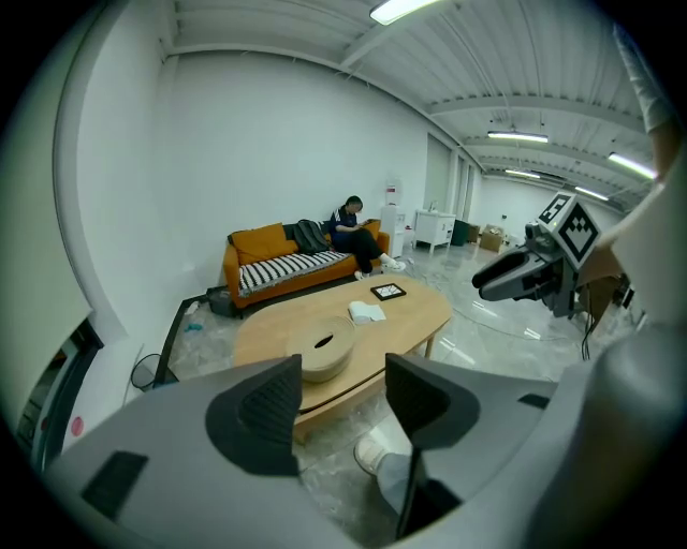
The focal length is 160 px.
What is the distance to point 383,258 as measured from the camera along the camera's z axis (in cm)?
147.1

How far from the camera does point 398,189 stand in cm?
221.3

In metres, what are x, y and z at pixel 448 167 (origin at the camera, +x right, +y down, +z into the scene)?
(2.694, -2.797, 3.240)

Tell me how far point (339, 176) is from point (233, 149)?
1.234 metres

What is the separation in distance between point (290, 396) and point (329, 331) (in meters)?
0.384

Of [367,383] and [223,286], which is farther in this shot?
[223,286]

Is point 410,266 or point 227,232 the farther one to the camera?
point 410,266

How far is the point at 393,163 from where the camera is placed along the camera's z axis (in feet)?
7.240

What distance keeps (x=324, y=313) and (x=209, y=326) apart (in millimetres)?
1182

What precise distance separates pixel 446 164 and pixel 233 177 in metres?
4.495

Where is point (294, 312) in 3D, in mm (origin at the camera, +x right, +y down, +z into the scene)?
(-203, 152, 660)

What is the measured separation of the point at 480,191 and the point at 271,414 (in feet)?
22.608

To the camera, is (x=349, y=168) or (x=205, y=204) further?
(x=349, y=168)

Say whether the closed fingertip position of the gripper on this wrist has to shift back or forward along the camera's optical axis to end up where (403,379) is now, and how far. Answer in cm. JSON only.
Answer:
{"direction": "back", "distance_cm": 3.9}

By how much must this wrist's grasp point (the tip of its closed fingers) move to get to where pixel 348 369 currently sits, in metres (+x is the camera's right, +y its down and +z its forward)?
(0.008, 0.215, 0.320)

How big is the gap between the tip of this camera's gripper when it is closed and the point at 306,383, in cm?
37.6

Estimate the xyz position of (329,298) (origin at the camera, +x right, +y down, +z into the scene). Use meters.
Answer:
(-0.065, 0.104, 0.757)

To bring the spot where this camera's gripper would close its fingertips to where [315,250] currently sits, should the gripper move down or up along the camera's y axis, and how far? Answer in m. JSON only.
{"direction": "up", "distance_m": 0.319}

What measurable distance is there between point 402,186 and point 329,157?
1.200 meters

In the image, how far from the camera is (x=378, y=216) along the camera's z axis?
2.410 meters

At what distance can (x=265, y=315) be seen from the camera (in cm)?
63.3

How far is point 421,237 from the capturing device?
300.0cm

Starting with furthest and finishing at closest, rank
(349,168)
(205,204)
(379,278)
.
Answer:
(349,168) → (205,204) → (379,278)

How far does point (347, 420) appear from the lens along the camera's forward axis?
2.002ft

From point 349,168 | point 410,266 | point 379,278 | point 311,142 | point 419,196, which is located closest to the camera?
point 379,278

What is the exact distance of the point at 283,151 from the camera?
1394 millimetres

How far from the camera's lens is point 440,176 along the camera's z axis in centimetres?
315.7
